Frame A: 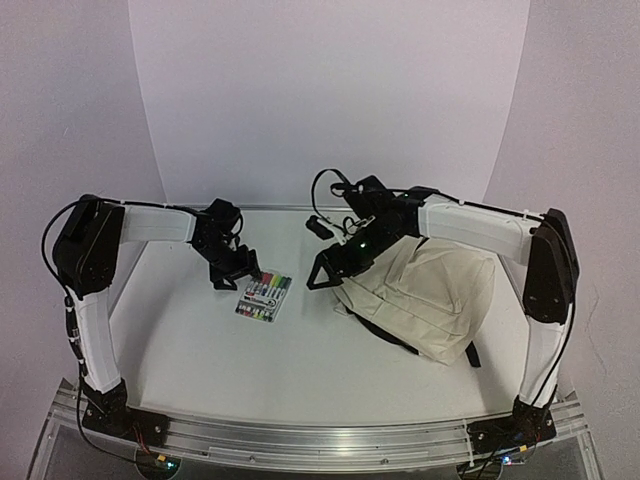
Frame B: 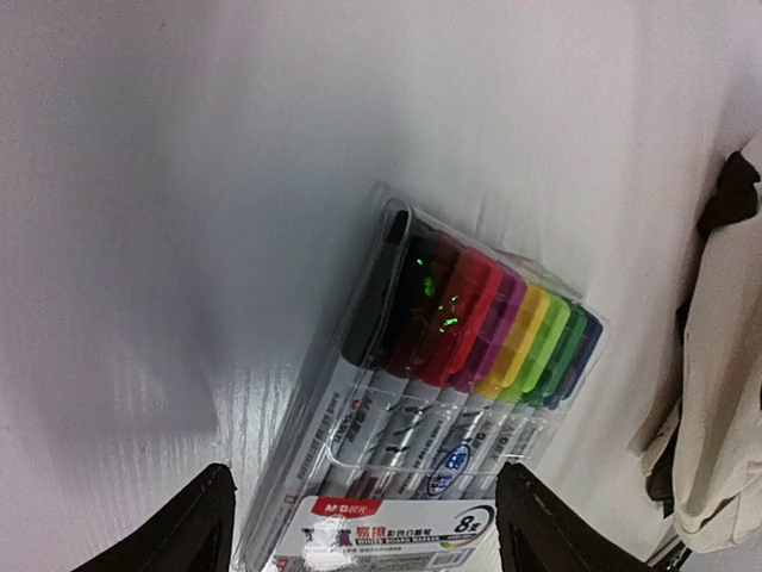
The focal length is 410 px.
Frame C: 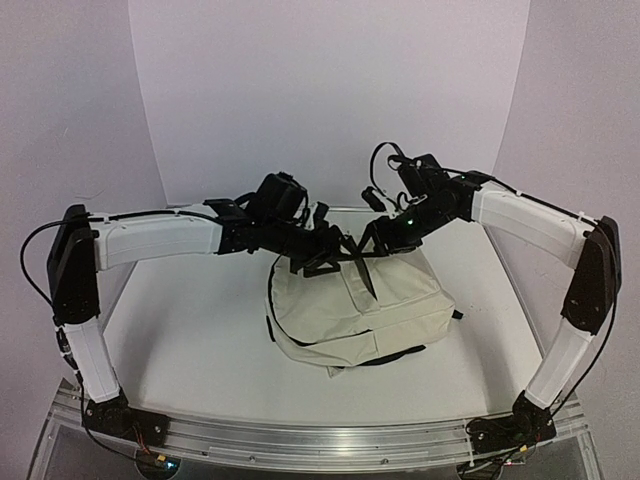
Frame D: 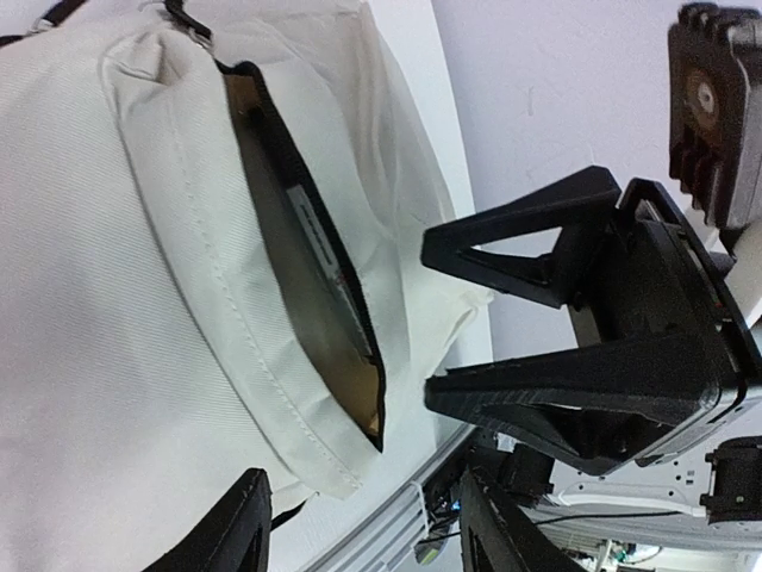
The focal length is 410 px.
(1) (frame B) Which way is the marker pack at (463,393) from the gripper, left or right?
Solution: right
